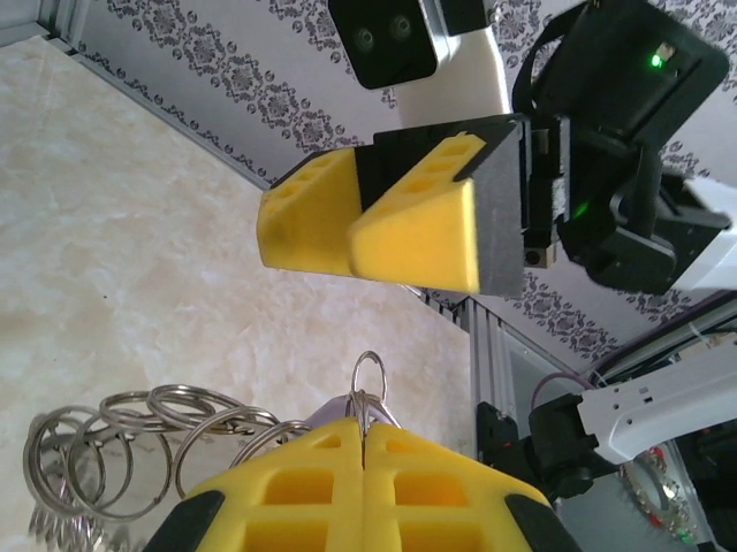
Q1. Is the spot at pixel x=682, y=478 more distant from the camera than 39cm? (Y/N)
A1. Y

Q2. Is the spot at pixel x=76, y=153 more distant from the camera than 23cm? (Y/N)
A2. Y

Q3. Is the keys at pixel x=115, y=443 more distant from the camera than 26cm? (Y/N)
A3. Y

